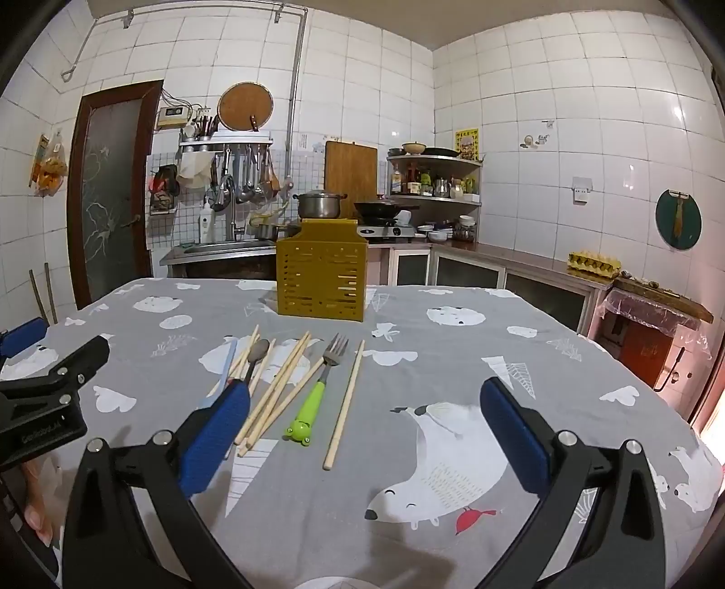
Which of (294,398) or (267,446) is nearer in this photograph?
(267,446)

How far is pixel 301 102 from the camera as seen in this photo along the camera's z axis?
1557 millimetres

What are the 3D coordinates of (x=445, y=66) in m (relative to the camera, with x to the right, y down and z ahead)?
(0.771, -2.173, 1.876)

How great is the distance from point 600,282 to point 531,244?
817mm

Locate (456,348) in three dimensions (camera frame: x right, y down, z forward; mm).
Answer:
(132, 72, 375)

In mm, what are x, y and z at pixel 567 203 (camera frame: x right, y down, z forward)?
(1308, -602, 1359)

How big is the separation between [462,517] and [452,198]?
6.900 ft

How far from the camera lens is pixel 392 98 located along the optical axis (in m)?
1.898

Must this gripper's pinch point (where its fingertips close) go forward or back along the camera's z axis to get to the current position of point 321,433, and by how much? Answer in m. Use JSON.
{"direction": "forward", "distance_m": 0.087}

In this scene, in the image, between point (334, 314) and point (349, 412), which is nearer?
point (349, 412)

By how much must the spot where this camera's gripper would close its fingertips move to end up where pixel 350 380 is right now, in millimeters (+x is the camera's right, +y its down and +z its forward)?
(-15, 54, 165)

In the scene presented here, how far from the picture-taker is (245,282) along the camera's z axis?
63.2 centimetres

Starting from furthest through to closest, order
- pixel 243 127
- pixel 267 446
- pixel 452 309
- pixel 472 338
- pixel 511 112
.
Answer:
pixel 511 112 → pixel 243 127 → pixel 452 309 → pixel 472 338 → pixel 267 446

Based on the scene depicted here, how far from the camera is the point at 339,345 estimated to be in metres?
0.378

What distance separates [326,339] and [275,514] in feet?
0.894

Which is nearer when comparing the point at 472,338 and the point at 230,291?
the point at 472,338

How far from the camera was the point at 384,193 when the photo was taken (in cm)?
210.6

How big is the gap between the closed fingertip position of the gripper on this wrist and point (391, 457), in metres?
0.112

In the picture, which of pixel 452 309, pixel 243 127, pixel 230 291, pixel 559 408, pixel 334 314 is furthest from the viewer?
pixel 243 127

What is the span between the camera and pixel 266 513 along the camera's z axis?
0.134 metres

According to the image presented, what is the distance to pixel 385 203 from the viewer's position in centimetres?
164.3

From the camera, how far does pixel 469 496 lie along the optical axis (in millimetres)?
151

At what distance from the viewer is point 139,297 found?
0.485m

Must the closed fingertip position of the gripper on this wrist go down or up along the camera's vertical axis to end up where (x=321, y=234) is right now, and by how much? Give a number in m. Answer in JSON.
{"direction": "up", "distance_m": 0.154}

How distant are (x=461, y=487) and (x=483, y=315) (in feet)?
1.285

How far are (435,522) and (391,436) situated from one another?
0.090 m

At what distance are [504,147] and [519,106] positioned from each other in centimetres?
37.8
